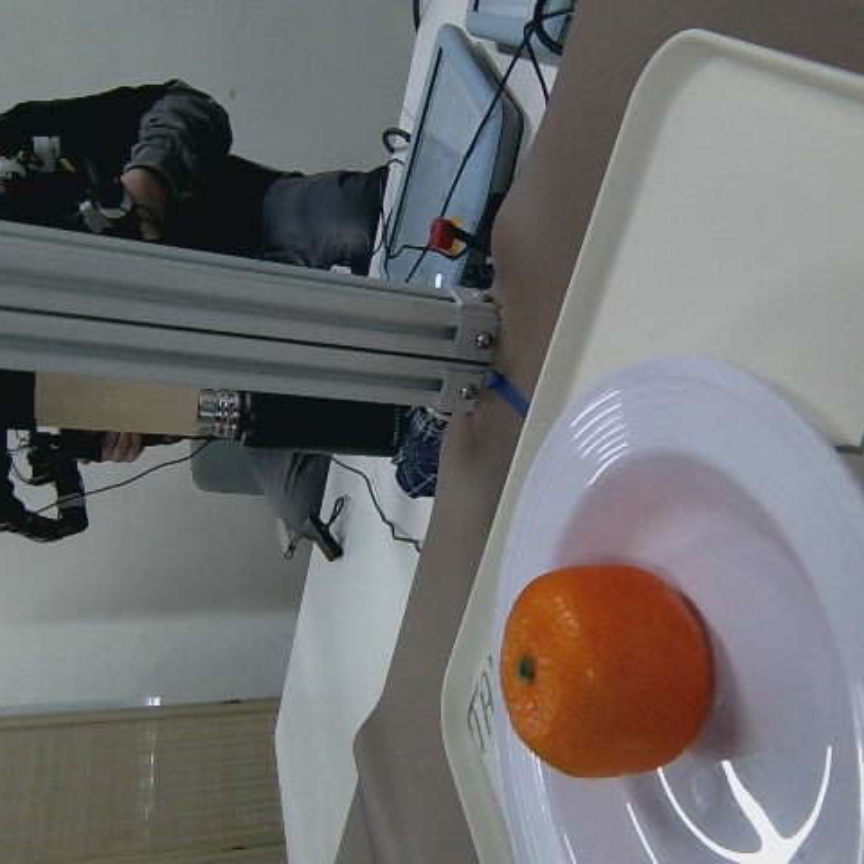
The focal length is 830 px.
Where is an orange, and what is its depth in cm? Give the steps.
Pixel: (603, 670)
Edges: (593, 566), (619, 775)
Apparent size = √((619 − 593)² + (775 − 566)²) = 211 px
Actual size ≈ 6.6 cm
Depth = focal length × actual size ÷ apparent size = 830 × 6.6 ÷ 211 = 26.0 cm
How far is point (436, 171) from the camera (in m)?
0.851
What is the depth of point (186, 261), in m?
0.397
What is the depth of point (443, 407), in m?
0.475
